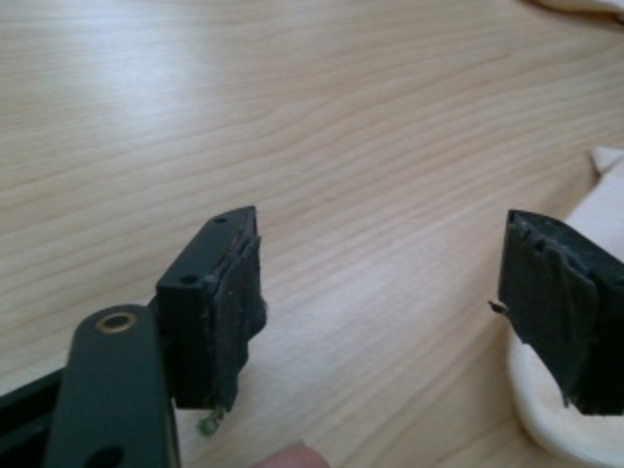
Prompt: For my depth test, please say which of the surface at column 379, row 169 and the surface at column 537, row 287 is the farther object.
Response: The surface at column 379, row 169.

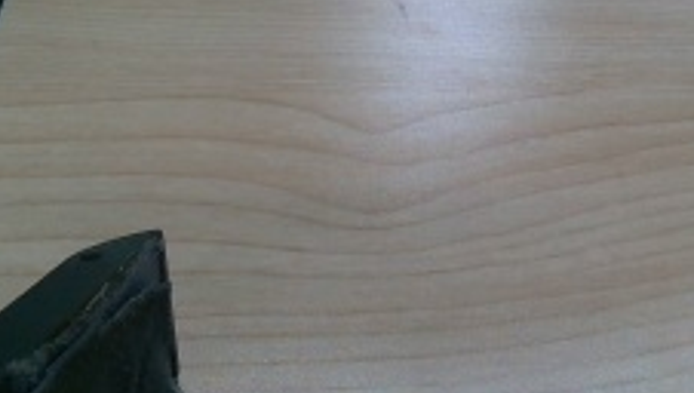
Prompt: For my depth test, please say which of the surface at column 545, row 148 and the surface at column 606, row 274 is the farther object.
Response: The surface at column 545, row 148.

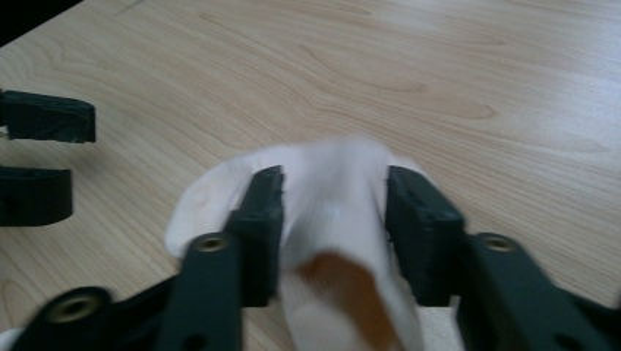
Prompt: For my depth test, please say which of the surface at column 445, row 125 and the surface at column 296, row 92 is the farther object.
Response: The surface at column 296, row 92.

